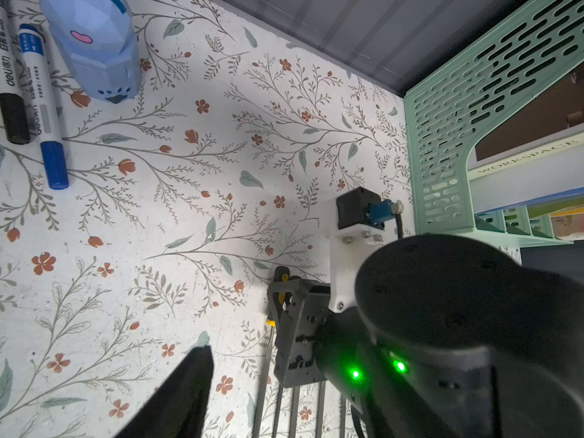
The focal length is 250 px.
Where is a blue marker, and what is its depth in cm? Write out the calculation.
Pixel: (32, 40)
Edges: (28, 24), (60, 189)
Size in the image = √((60 - 28)² + (189 - 24)²) = 168 px
True size ≈ 14.1 cm
Distance from the camera = focal length · true size / size in the image = 250 · 14.1 / 168 = 21.0 cm
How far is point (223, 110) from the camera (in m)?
0.300
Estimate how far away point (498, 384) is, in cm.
8.2
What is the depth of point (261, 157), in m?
0.311
